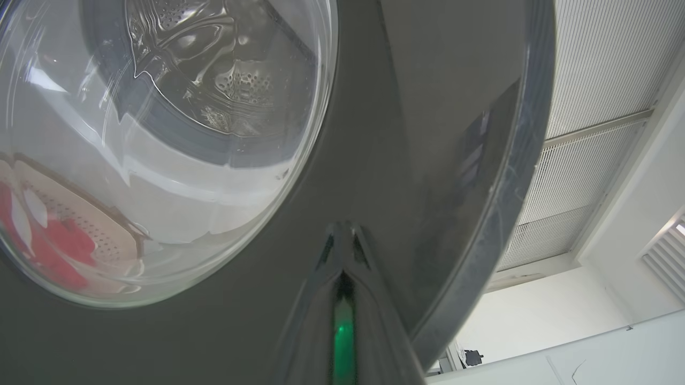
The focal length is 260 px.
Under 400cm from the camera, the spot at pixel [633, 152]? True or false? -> true
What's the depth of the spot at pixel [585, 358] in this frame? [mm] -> 1074mm
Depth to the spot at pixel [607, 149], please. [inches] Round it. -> 70in
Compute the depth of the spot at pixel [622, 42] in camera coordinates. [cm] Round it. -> 128cm
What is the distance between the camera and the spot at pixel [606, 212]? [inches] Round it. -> 82in
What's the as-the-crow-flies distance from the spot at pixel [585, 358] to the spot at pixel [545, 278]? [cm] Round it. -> 173cm
